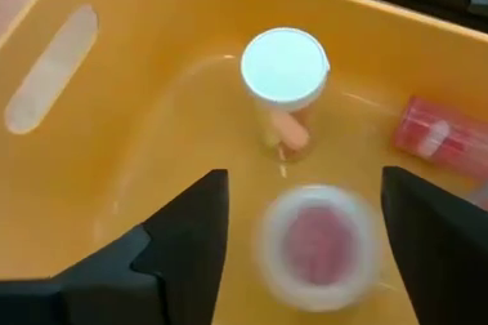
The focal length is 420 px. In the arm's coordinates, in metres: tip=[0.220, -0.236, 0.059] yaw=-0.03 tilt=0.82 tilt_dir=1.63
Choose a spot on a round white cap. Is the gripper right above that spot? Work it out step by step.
Round white cap: pixel (312, 297)
Where the gripper would land: (315, 233)
Offset right in the image: about -0.001 m
Offset up in the image: about -0.022 m
Image right, in the arm's axes = (cos(yaw), sin(yaw)) = (cos(-0.03), sin(-0.03)) = (1.000, -0.030)
Image up, in the arm's axes = (-sin(yaw), cos(yaw)) = (0.030, 1.000)
Move = offset right * image right + offset up * image up = -0.001 * (1.000, -0.030) + (-0.022) * (0.030, 1.000) = (-0.002, -0.022) m
New position = tip + move = (0.220, -0.236) + (-0.002, -0.022) = (0.218, -0.258) m
Distance to move = sqrt((-0.002)^2 + (-0.022)^2) = 0.022 m
Lined up (within 0.02 m)? 0.022 >= 0.02, so no
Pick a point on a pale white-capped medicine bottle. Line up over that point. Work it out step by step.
Pale white-capped medicine bottle: pixel (283, 62)
Where the gripper would land: (315, 233)
Offset right in the image: about -0.007 m
Offset up in the image: about 0.040 m
Image right, in the arm's axes = (cos(yaw), sin(yaw)) = (cos(-0.03), sin(-0.03)) = (1.000, -0.030)
Image up, in the arm's axes = (-sin(yaw), cos(yaw)) = (0.030, 1.000)
Move = offset right * image right + offset up * image up = -0.007 * (1.000, -0.030) + 0.040 * (0.030, 1.000) = (-0.006, 0.040) m
New position = tip + move = (0.220, -0.236) + (-0.006, 0.040) = (0.214, -0.196) m
Distance to move = sqrt((-0.006)^2 + 0.040^2) = 0.040 m
Lined up to begin with (within 0.02 m)? 0.040 >= 0.02, so no
